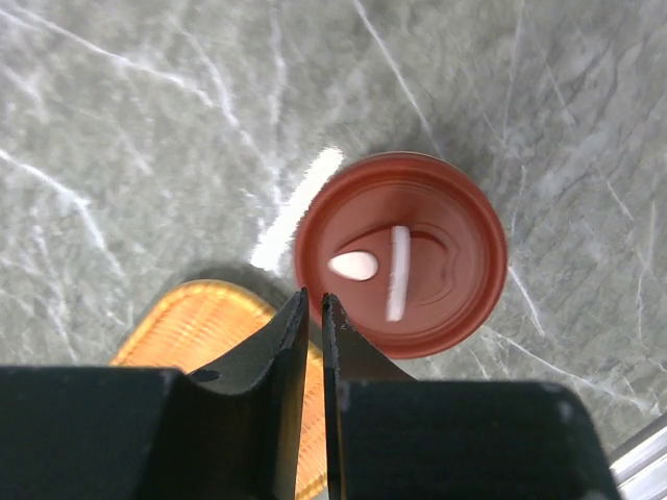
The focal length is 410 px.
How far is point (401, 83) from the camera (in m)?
0.253
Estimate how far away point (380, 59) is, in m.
0.251
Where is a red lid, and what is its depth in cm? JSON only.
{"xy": [390, 190], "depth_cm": 20.8}
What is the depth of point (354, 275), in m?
0.221
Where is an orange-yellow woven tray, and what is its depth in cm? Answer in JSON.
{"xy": [202, 318], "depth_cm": 31.1}
